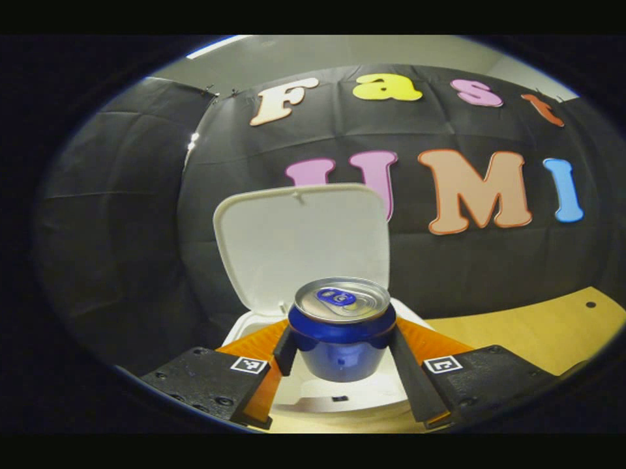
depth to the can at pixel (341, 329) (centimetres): 9.8
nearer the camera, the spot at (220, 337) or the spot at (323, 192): spot at (323, 192)
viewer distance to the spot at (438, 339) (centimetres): 8.8
